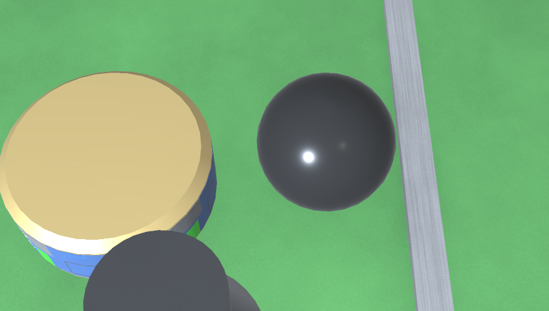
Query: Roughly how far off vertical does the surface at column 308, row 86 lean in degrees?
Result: 65
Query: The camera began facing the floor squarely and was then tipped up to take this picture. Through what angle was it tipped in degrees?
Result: 31
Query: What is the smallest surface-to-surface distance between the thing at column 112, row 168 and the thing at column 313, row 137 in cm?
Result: 2
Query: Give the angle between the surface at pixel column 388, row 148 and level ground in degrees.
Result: 63
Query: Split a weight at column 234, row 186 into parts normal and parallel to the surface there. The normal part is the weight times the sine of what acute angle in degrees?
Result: 90
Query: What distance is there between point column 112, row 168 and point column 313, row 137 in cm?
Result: 8
